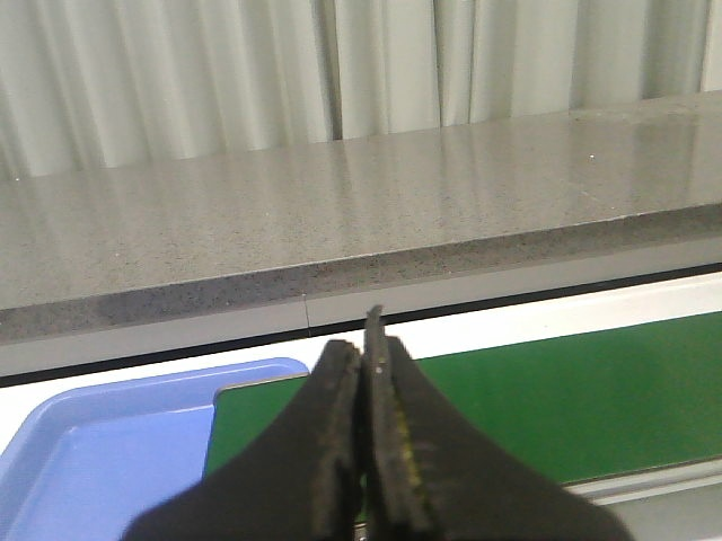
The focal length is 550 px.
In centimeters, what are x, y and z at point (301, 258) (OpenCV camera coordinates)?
(-7.0, 1.5, 64.3)

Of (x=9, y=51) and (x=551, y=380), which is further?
(x=9, y=51)

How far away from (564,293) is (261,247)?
37.8cm

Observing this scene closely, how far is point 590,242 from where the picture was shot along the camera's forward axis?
0.652 metres

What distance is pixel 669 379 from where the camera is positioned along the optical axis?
425 millimetres

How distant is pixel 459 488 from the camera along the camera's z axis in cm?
6.3

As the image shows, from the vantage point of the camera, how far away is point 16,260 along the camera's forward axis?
732mm

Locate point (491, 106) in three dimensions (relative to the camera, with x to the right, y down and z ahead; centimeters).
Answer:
(30.0, -32.3, 128.9)

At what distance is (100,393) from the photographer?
0.544 m

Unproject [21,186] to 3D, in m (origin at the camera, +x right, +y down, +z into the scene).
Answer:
(-0.688, -0.119, 1.129)

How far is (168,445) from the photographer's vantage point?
20.17 inches

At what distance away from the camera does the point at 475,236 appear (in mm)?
652

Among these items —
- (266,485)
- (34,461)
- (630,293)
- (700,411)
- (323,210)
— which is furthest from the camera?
(323,210)

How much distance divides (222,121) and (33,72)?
38.0 cm

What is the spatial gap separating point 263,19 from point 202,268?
0.723 metres

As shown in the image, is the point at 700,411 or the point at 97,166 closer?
the point at 700,411

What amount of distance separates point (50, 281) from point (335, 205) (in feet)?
1.245

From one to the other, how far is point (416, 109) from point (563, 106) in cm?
34.3

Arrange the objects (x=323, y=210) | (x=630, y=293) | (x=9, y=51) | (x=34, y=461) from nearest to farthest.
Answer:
(x=34, y=461), (x=630, y=293), (x=323, y=210), (x=9, y=51)

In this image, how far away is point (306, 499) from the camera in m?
0.062

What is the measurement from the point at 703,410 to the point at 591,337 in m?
0.108

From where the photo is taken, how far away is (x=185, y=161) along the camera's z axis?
1211 millimetres

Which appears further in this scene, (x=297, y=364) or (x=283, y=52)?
(x=283, y=52)
